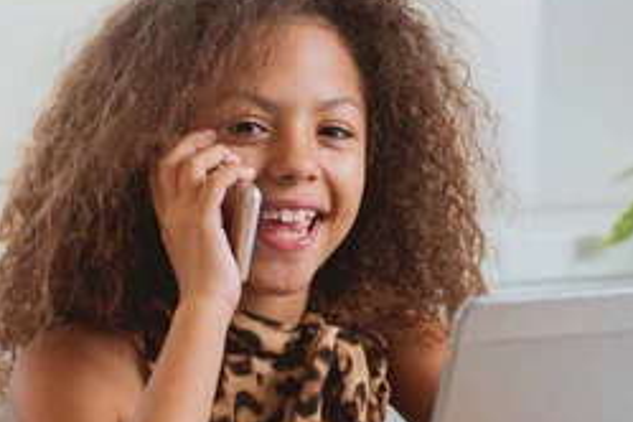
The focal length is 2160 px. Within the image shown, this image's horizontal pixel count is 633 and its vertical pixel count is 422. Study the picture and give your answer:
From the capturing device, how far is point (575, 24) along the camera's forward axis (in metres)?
2.95

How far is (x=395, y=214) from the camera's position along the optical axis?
71.4 inches

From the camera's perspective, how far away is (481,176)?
6.77ft

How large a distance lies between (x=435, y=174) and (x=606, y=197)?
127cm

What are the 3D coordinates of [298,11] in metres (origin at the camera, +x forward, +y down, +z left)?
(1.68, -0.15, 0.01)

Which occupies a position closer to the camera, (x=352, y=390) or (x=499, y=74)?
(x=352, y=390)

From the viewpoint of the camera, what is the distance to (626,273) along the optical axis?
291 centimetres

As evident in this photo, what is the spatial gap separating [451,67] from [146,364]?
42cm

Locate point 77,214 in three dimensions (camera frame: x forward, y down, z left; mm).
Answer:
(1644, 3, 181)

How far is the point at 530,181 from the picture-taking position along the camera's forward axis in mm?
2960

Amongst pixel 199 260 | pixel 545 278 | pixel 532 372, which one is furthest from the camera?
pixel 545 278

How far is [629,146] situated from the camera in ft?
9.97

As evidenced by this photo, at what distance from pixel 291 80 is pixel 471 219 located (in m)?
0.30

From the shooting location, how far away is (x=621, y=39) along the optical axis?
9.83 feet

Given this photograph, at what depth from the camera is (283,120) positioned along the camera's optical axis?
64.0 inches

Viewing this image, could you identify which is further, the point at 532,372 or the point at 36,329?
the point at 36,329

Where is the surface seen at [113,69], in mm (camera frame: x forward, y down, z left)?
(1672, -108, 156)

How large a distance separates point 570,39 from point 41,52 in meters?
0.72

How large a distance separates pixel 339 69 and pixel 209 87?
12cm

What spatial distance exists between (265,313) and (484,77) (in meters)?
1.31

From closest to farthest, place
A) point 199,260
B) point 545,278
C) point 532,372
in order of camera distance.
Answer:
point 532,372 < point 199,260 < point 545,278

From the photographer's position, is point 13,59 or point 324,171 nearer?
point 324,171

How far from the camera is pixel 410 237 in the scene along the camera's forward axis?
5.90 ft
